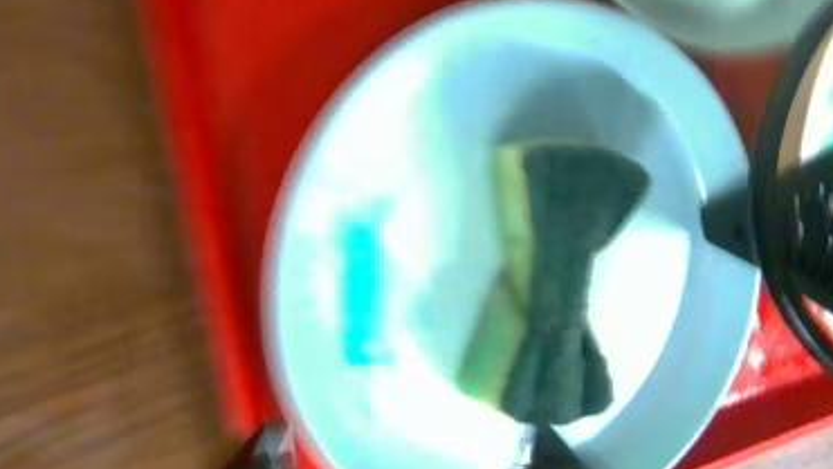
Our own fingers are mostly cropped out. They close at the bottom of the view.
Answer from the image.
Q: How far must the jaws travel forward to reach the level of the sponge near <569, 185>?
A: about 0.174 meters
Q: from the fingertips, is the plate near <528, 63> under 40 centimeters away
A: yes
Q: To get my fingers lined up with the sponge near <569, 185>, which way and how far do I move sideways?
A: 0.060 meters right
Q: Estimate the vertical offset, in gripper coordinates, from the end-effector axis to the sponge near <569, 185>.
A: 0.043 meters down
